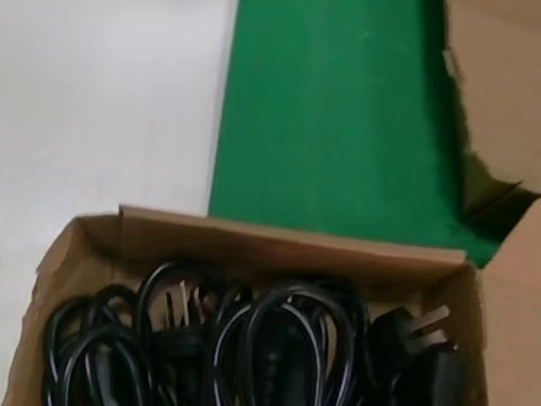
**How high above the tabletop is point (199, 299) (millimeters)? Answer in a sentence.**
It's 21 millimeters up.

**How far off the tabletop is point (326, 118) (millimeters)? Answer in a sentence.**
Its height is 0 millimeters.

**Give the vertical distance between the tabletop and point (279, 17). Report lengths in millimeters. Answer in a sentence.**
Its height is 0 millimeters.

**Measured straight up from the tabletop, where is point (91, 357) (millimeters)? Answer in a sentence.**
It's 36 millimeters up.

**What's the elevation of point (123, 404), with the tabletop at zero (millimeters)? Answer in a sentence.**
It's 28 millimeters up.

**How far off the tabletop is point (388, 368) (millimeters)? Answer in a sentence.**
Its height is 32 millimeters.

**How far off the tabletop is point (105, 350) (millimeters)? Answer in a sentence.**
It's 34 millimeters up.

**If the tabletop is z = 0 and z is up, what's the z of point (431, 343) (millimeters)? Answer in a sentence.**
Its height is 49 millimeters.

